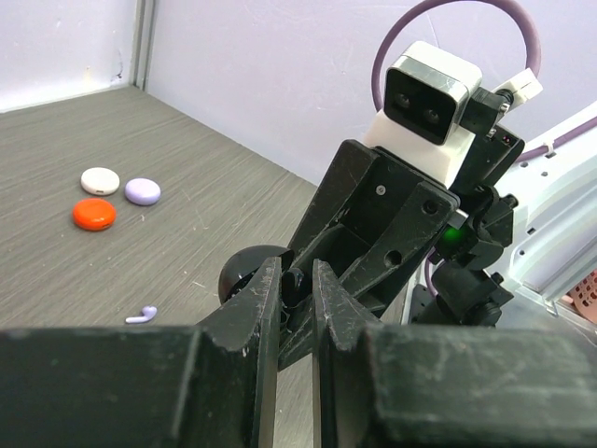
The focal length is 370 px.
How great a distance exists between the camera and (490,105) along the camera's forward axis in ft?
0.577

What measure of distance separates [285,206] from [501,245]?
0.400 m

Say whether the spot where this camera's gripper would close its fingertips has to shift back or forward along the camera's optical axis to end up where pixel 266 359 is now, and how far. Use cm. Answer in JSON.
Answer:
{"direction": "back", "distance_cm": 6.6}

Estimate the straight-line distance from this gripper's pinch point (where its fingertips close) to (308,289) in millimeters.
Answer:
37

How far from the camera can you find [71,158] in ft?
1.816

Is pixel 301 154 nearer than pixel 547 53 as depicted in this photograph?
No

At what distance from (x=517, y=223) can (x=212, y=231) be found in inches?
15.45

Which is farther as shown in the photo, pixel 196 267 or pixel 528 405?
pixel 196 267

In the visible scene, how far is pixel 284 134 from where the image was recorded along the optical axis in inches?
30.93

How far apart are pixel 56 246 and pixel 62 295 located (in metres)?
0.074

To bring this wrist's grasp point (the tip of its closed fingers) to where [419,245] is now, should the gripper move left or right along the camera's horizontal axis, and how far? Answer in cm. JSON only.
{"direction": "right", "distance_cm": 6.4}

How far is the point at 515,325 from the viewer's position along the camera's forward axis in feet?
2.108

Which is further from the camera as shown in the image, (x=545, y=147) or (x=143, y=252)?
(x=143, y=252)

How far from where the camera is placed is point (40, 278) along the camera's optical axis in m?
0.390

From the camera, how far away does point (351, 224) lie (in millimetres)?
224

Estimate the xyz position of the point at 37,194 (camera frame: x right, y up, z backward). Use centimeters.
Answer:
(-34.3, 4.1, -47.5)

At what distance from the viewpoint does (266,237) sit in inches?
22.79

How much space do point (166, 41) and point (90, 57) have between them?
0.161 metres

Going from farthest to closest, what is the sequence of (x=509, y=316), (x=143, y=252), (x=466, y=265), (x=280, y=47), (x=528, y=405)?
1. (x=280, y=47)
2. (x=509, y=316)
3. (x=143, y=252)
4. (x=466, y=265)
5. (x=528, y=405)

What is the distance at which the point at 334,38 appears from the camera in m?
0.666

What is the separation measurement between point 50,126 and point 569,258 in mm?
968

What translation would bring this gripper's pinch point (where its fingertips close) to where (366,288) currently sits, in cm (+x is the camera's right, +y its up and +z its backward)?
(3.7, -1.6, -3.8)

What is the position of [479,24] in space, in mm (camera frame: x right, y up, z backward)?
(290, 321, -579)

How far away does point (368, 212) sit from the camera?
21.7 cm

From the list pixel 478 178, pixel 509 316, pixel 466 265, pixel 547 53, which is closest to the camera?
pixel 478 178

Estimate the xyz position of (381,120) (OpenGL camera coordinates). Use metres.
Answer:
(0.049, 0.062, -0.218)

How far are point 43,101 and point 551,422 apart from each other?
2.660 feet
